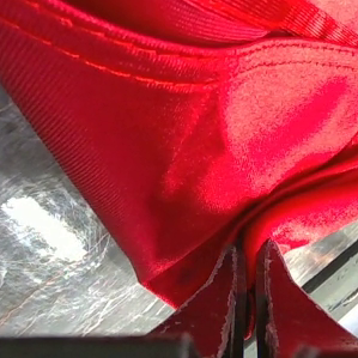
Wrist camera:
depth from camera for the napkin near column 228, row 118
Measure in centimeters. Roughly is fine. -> 12 cm
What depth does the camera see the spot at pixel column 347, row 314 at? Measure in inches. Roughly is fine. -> 15 in
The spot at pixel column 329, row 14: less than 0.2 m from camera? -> yes
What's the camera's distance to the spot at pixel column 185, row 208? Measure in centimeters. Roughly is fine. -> 13 cm
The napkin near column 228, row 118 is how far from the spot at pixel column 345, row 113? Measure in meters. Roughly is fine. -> 0.05 m
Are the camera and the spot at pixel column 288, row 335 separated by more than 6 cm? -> yes
